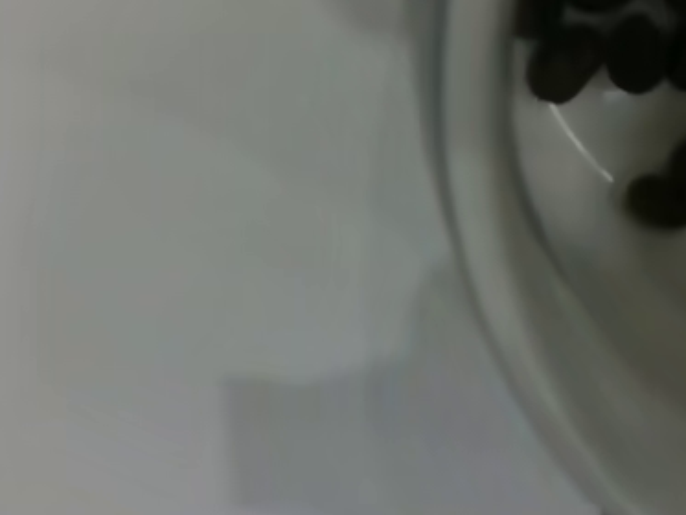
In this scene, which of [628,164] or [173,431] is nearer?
[628,164]

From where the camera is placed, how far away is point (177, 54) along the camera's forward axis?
0.577 ft

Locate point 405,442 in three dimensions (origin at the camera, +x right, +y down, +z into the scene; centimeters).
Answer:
(1.1, 3.1, 19.1)

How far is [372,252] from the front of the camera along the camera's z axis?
0.181 meters

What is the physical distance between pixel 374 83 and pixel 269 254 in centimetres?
3.3

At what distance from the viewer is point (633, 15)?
161 millimetres

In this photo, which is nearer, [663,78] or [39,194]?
[663,78]

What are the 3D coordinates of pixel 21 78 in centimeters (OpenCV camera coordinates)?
(-5.0, -2.8, 18.2)

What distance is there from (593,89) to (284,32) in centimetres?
4.7

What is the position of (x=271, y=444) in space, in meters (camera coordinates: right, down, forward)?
(-0.012, 0.032, 0.196)

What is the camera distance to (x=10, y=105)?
183mm

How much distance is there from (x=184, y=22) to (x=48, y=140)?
30 mm

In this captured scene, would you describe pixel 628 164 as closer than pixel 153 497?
Yes

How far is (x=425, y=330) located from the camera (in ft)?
0.603

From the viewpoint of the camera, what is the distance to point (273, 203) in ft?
0.594

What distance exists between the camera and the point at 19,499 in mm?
208

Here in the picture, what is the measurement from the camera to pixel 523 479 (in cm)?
19.0

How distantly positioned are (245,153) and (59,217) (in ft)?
0.110

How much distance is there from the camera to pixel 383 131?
0.174 m
